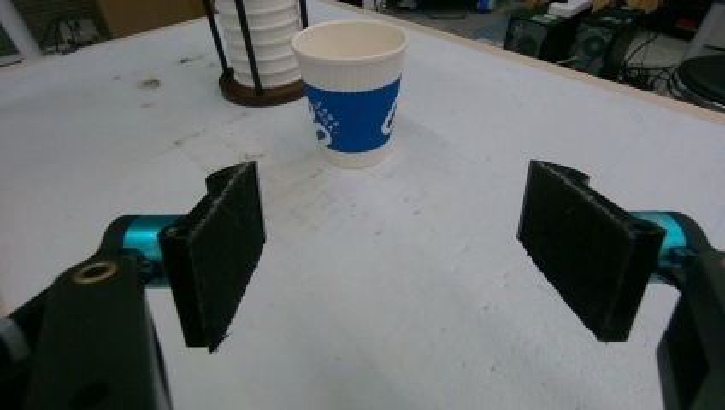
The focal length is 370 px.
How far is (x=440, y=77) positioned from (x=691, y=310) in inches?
15.15

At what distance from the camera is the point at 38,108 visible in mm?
386

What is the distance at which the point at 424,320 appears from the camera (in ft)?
0.65

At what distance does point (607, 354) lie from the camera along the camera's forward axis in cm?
18.0

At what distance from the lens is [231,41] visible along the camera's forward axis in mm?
356

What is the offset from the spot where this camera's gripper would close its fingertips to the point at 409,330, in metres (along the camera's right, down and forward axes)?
(0.016, 0.057, 0.080)

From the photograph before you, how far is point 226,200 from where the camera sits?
8.8cm

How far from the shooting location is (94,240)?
247 millimetres

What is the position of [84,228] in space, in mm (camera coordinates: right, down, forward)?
(-192, 16, 255)

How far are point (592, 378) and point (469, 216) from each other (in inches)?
4.50

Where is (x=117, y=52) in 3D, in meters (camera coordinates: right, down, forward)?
(-0.329, -0.207, 0.496)

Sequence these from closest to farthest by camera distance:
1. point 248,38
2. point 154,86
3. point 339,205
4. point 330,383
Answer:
point 330,383 → point 339,205 → point 248,38 → point 154,86

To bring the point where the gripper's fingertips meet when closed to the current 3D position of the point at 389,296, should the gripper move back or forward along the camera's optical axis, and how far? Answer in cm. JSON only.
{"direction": "forward", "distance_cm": 9.6}

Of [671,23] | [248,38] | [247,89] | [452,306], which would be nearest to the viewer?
[452,306]

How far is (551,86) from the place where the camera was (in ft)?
1.28

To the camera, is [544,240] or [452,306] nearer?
[544,240]

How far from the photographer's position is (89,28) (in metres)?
2.04

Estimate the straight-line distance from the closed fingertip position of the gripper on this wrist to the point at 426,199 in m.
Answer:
0.16

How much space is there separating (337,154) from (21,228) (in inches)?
8.97

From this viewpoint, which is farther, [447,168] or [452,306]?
[447,168]

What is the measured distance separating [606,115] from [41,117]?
55.2cm

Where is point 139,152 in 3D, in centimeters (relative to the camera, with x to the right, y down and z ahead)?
(-19.3, -4.6, 32.0)

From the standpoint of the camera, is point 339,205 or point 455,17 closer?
point 339,205

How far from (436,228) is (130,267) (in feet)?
0.66

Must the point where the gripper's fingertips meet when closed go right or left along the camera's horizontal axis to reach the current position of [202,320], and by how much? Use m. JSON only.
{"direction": "left", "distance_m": 0.041}

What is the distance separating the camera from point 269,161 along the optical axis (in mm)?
305

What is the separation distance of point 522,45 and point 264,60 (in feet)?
4.93
